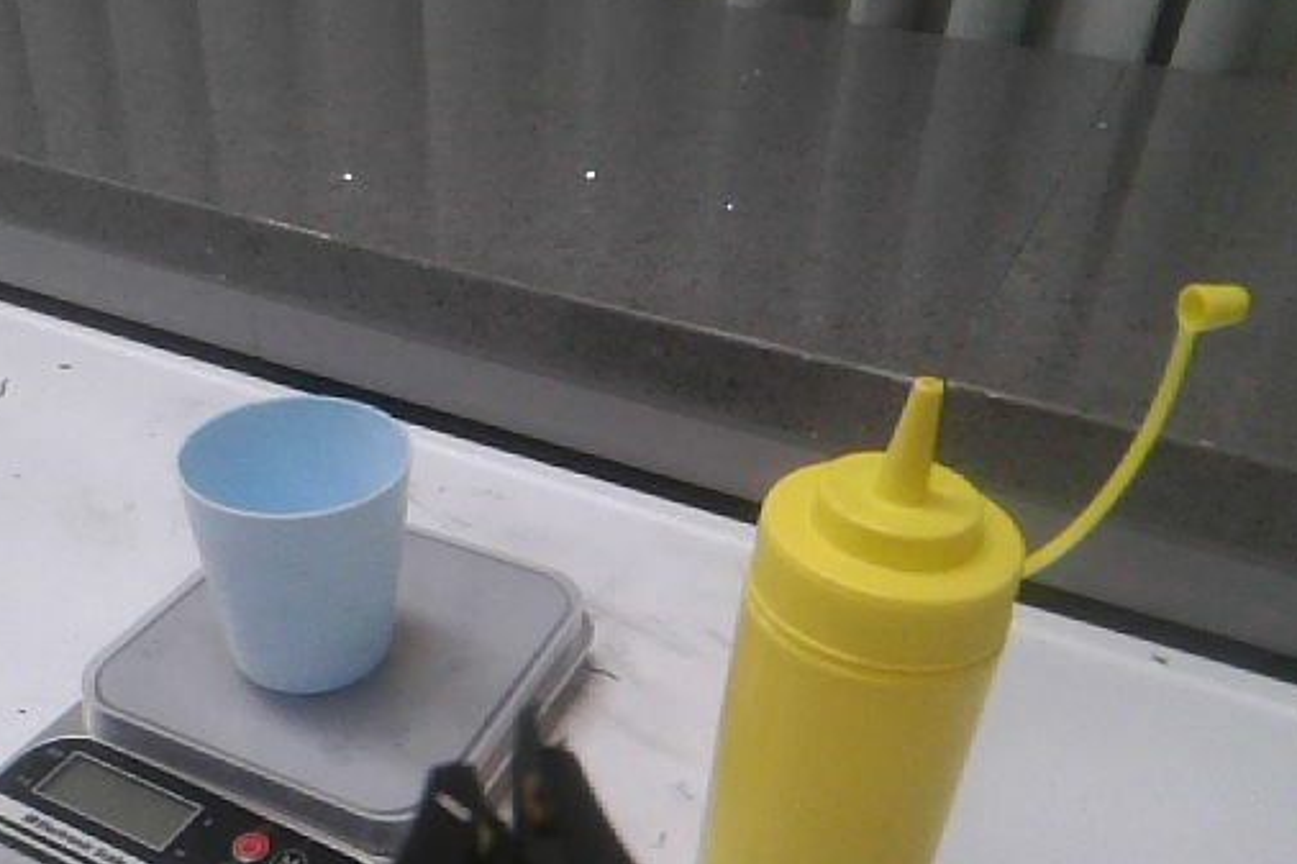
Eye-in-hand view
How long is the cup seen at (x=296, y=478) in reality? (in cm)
10.0 centimetres
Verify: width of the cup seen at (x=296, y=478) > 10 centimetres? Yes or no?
No
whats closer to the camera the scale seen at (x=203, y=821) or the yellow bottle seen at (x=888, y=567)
The yellow bottle
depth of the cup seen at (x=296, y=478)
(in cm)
43.3 centimetres
